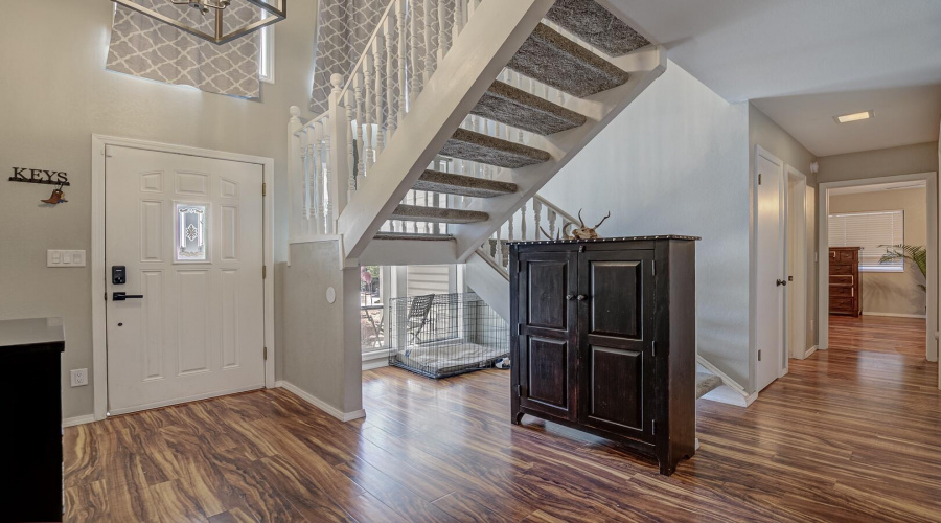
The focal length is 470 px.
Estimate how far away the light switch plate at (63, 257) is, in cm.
310.0
